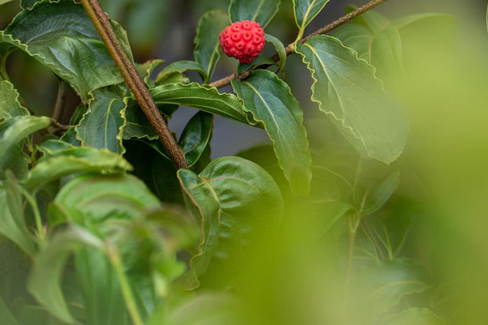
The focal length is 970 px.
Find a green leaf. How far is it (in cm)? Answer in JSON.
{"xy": [63, 44], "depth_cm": 41.4}
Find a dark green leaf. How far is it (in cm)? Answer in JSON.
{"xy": [231, 213], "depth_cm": 40.9}
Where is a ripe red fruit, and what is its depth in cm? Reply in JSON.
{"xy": [243, 40], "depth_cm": 44.0}
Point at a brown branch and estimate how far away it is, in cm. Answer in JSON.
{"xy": [112, 41], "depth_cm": 39.2}
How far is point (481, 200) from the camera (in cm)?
36.5
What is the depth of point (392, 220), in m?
0.483
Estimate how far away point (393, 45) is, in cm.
46.3
